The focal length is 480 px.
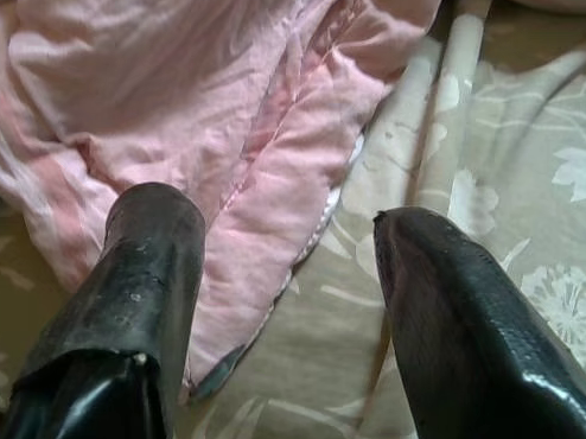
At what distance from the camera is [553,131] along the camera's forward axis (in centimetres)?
32.6

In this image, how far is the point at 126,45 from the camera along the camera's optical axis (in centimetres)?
21.0

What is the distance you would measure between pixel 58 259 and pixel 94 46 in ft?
0.320

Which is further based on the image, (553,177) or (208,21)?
(553,177)

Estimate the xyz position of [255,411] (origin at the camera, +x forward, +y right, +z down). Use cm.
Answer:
(25.4, -2.0, 10.1)

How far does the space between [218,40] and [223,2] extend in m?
0.019

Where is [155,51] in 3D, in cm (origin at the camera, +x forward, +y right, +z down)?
(22.0, -6.6, -8.1)

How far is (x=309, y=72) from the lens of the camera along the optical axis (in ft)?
0.900

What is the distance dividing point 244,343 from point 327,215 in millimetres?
83

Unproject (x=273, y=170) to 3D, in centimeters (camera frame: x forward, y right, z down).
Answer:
(26.1, -1.1, -2.7)

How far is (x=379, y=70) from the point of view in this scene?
0.283m

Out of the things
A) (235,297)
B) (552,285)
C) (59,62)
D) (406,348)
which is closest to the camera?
(406,348)

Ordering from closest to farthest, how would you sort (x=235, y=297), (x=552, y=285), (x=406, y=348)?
(x=406, y=348)
(x=235, y=297)
(x=552, y=285)

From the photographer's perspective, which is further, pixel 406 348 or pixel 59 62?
pixel 59 62

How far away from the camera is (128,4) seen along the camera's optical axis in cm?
20.3

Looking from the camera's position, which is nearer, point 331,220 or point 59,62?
point 59,62

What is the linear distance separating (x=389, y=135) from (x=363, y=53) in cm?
5.2

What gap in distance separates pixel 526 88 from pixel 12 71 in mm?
314

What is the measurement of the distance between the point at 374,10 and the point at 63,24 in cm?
17.2

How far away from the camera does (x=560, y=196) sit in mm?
312

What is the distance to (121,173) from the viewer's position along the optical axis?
0.225 metres

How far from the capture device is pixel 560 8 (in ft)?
1.106

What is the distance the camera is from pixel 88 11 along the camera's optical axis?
0.656ft
